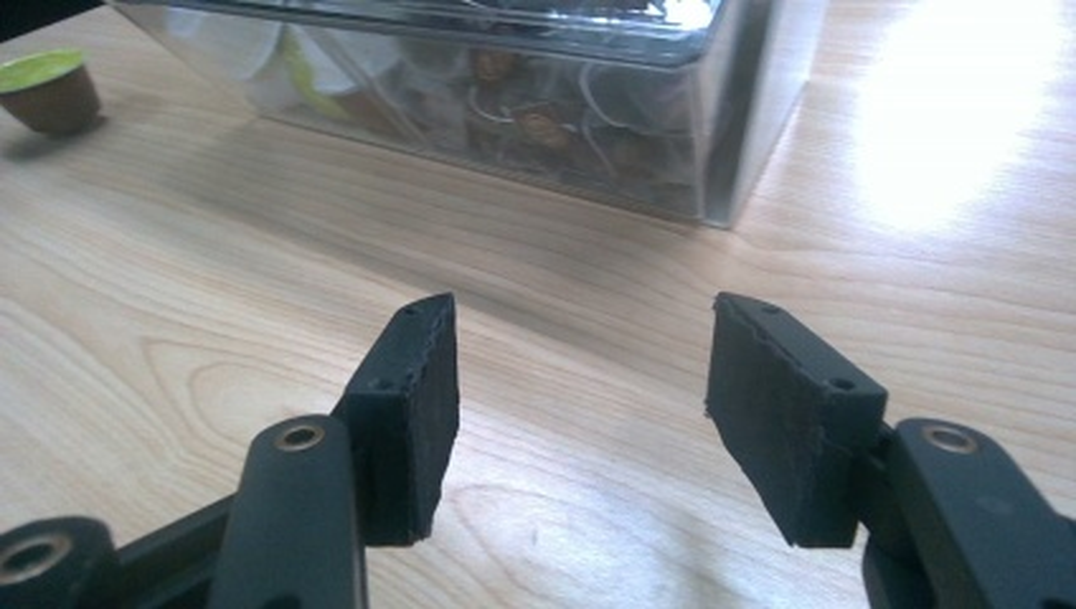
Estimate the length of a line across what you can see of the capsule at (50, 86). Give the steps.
True size ≈ 4.3 cm
Edges: (50, 52), (50, 133)
Apparent size = 133 − 52 = 81 px
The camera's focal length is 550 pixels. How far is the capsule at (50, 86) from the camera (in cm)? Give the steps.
Distance from the camera = focal length × true size / apparent size = 550 × 4.3 / 81 = 29.2 cm
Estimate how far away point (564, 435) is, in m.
0.15
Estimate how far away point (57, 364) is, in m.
0.18
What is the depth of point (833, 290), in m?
0.17
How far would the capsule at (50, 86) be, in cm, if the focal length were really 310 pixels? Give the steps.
Distance from the camera = focal length × true size / apparent size = 310 × 4.3 / 81 = 16.5 cm
